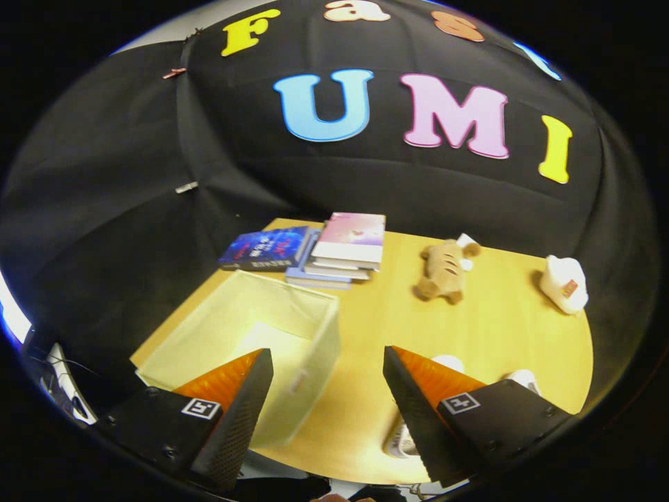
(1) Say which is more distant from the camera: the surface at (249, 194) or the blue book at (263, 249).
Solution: The surface at (249, 194).
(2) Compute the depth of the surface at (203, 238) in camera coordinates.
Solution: ~93.6 cm.
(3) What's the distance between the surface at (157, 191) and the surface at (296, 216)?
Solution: ~62.1 cm.
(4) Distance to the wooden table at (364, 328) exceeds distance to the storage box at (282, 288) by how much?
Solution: ~10.1 cm.
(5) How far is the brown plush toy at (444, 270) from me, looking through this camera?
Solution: ~48.0 cm.
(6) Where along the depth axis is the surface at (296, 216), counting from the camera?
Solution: ~91.3 cm.
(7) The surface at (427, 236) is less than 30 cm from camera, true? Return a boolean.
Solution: False
